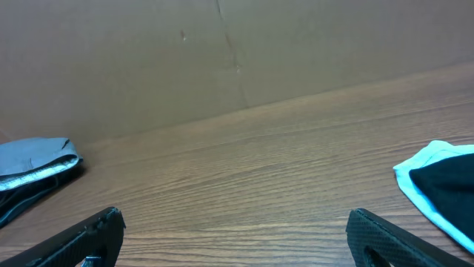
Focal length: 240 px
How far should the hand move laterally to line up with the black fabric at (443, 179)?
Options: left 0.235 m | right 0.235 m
right 0.235 m
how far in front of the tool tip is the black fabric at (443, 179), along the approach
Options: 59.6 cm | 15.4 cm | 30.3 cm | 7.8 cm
15.4 cm
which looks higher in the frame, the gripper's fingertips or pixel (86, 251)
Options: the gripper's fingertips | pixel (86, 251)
the gripper's fingertips
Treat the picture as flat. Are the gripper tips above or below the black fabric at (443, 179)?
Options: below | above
below
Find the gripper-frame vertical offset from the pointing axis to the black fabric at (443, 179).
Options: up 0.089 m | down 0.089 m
down 0.089 m
